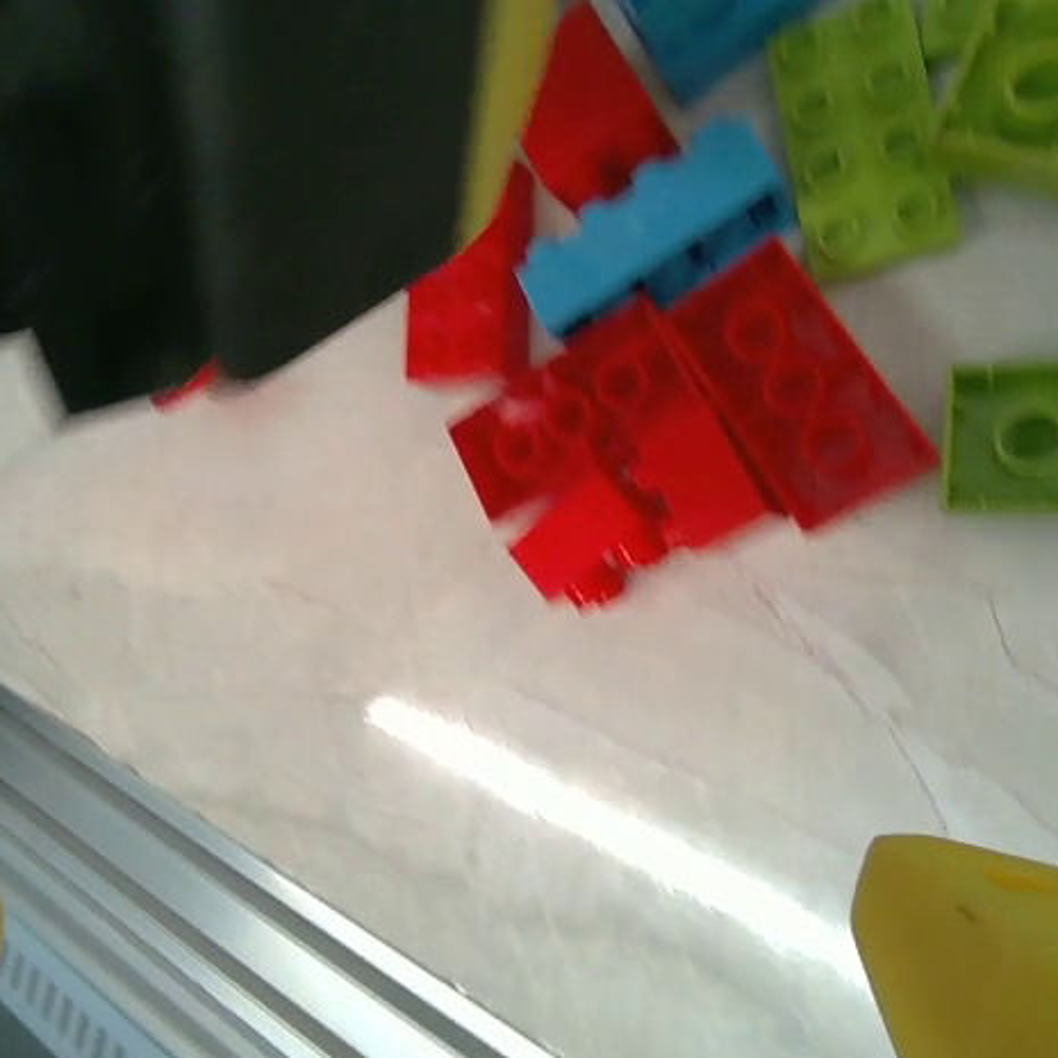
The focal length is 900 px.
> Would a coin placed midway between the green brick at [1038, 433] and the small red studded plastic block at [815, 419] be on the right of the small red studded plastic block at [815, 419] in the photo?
Yes.
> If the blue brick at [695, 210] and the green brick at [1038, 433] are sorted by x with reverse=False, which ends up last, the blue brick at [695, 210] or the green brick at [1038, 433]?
The green brick.
